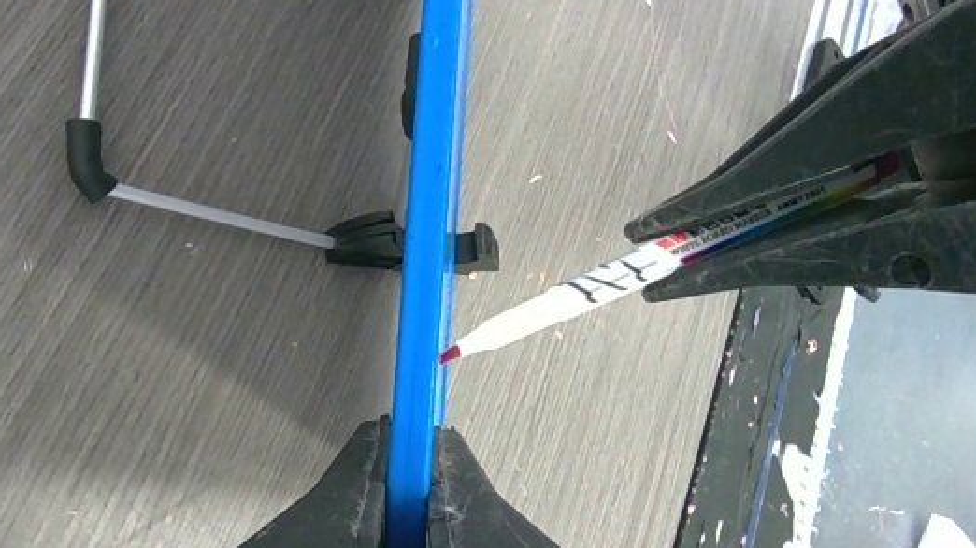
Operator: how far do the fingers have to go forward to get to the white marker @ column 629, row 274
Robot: 2.9 in.
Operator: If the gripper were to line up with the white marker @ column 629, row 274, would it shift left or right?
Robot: Right.
